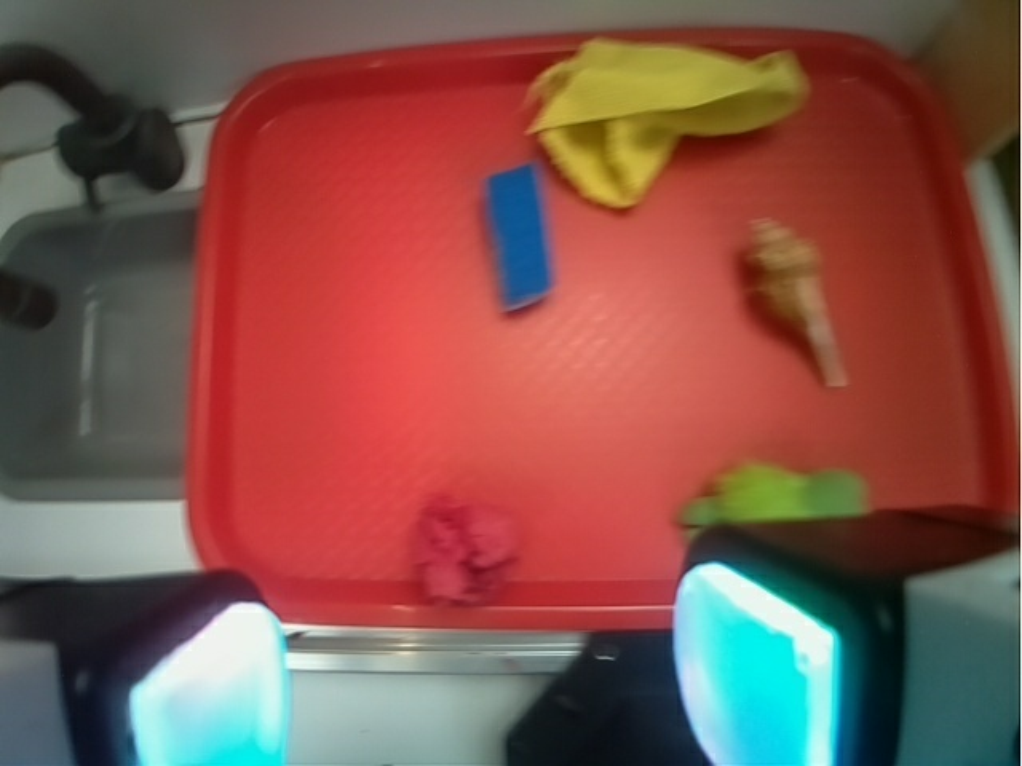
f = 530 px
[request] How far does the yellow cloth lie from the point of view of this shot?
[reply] 24.1 centimetres.
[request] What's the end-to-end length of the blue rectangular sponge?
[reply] 6.7 centimetres.
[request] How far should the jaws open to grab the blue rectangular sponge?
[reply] 2.6 centimetres.
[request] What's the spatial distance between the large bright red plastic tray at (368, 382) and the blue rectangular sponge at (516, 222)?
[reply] 10.6 centimetres.
